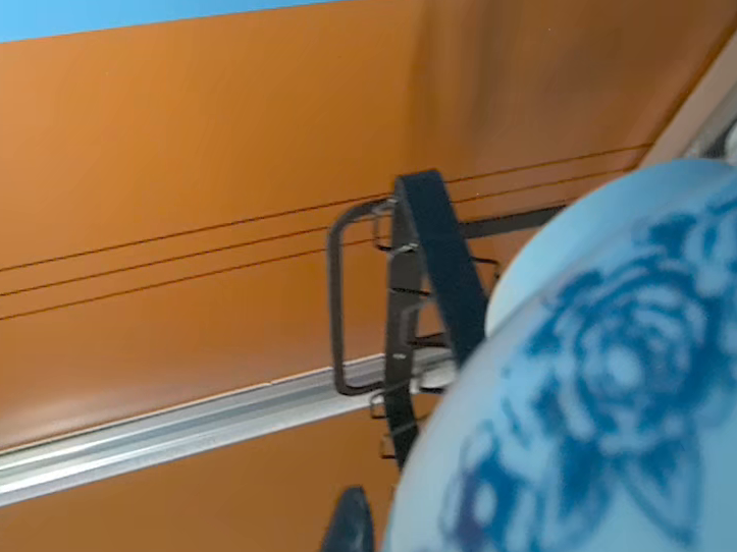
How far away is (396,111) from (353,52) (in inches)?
2.66

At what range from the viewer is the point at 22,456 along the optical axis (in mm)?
828

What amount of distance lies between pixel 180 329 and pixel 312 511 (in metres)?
0.31

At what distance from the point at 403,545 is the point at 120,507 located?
84.6 centimetres

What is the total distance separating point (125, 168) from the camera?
40.5 cm

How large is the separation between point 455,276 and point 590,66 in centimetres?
24.9

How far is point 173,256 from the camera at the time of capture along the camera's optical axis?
516mm

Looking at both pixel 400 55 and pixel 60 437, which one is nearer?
pixel 400 55

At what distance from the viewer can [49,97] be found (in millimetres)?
337

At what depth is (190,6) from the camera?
30.3 cm

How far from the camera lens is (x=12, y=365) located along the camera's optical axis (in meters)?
0.62

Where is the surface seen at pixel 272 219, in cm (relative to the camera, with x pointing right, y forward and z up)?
(-7.0, 50.7, 4.2)

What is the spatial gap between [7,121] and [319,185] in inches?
7.80

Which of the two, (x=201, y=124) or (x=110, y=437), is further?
(x=110, y=437)

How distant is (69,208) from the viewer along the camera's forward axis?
430 millimetres

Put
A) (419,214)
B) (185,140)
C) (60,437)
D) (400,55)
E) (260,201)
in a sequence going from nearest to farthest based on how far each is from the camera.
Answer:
1. (419,214)
2. (400,55)
3. (185,140)
4. (260,201)
5. (60,437)

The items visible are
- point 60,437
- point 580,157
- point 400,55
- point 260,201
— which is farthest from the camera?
point 60,437

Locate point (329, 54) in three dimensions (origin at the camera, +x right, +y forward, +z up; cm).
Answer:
(-2.1, 35.7, 11.3)

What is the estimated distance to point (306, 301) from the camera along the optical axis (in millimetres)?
664

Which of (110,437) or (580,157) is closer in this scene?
(580,157)

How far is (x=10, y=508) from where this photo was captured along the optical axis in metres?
0.84

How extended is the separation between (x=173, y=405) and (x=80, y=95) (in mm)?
544

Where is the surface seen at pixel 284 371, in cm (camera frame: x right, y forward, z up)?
(-9.5, 83.4, -9.5)
